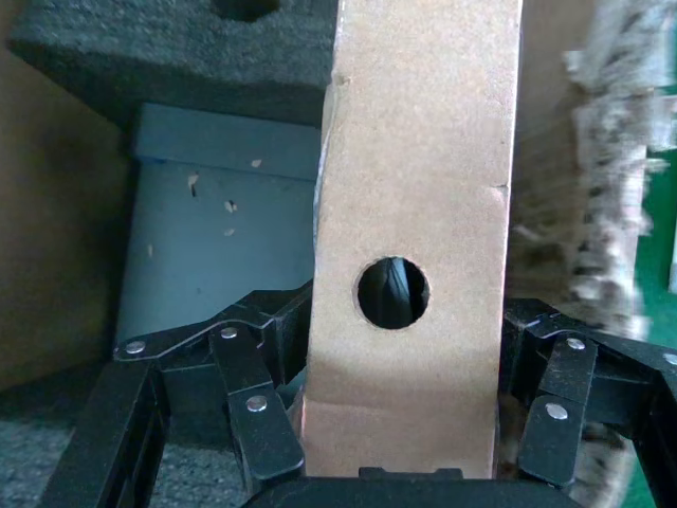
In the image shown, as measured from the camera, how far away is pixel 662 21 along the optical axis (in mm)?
119

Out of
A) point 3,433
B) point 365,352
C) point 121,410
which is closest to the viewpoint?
point 121,410

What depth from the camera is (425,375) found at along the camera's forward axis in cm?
11.8

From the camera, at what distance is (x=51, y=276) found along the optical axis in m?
0.336

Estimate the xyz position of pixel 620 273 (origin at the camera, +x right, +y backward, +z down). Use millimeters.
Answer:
(79, -125, 6)

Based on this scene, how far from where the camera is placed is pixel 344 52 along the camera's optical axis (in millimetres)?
121

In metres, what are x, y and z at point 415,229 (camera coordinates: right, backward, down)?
(0.020, -0.118, -0.006)

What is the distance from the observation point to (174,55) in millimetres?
269

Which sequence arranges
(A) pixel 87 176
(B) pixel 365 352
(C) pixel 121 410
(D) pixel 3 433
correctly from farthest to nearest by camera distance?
1. (A) pixel 87 176
2. (D) pixel 3 433
3. (B) pixel 365 352
4. (C) pixel 121 410

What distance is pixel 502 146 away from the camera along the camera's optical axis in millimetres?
117

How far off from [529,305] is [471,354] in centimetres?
2.8

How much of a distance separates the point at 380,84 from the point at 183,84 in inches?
8.33

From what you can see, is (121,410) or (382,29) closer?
(121,410)

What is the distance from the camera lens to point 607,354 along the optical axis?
0.105 metres

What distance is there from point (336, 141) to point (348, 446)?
0.261ft

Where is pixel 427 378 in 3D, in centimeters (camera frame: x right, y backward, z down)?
(2.3, -11.8, 3.2)

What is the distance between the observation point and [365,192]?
120 mm

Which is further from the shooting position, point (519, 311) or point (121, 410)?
point (519, 311)

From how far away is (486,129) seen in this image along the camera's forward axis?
117 millimetres

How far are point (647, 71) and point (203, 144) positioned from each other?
0.283 meters

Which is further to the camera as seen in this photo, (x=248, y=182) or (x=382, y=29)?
(x=248, y=182)

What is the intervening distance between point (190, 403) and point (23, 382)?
0.932 ft

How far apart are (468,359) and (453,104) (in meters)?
0.066
